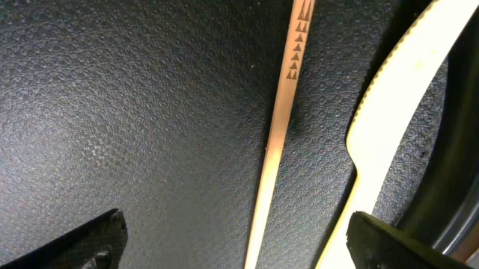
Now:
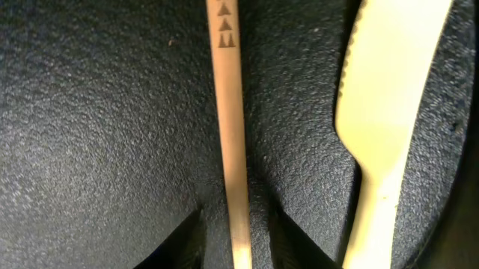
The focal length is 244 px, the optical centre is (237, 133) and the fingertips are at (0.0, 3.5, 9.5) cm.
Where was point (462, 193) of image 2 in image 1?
[421, 200]
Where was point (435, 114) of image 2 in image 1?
[411, 144]
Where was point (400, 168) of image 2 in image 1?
[381, 175]
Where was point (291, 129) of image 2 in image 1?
[316, 136]
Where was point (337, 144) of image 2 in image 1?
[345, 152]
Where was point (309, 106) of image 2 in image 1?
[332, 123]
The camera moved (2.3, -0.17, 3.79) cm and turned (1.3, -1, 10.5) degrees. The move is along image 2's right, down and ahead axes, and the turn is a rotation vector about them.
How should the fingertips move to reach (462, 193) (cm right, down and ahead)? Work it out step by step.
Match in image 1: (421, 200)
Lens distortion: small
With the camera's turn undone = (421, 200) rotated by (-1.3, 1, -10.5) degrees = (439, 171)
Parallax in x = 439 − 462 = -23 px
Pixels from centre = 439 − 237 = 202 px
Depth = (focal length × move right − pixels from centre × move ahead) ÷ parallax = (244 × 2.3 − 202 × 3.79) ÷ (-23) = (561.2 − 765.58) ÷ (-23) = -204.38 ÷ (-23) = 8.9 cm
Right of the camera = (x − centre x) × depth ÷ focal length = (462 − 237) × 8.9 ÷ 244 = 8.2 cm
Down from the camera = (y − centre y) × depth ÷ focal length = (193 − 133) × 8.9 ÷ 244 = 2.2 cm
From the fingertips = (right, down, depth) − fingertips = (8.2, 2.2, 8.9) − (0.0, 3.5, 9.5) = (8.2, -1.3, -0.6) cm
If I closed now, would that point be between the fingertips? no
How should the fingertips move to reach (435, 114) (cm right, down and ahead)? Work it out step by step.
Match in image 1: (411, 144)
Lens distortion: small
With the camera's turn undone = (411, 144) rotated by (-1.3, 1, -10.5) degrees = (417, 117)
Parallax in x = 417 − 435 = -18 px
Pixels from centre = 417 − 237 = 180 px
Depth = (focal length × move right − pixels from centre × move ahead) ÷ parallax = (244 × 2.3 − 180 × 3.79) ÷ (-18) = (561.2 − 682.2) ÷ (-18) = -121 ÷ (-18) = 6.7 cm
Right of the camera = (x − centre x) × depth ÷ focal length = (435 − 237) × 6.7 ÷ 244 = 5.4 cm
Down from the camera = (y − centre y) × depth ÷ focal length = (114 − 133) × 6.7 ÷ 244 = -0.5 cm
From the fingertips = (right, down, depth) − fingertips = (5.4, -0.5, 6.7) − (0.0, 3.5, 9.5) = (5.4, -4.0, -2.8) cm
If I closed now, would that point be between the fingertips? no
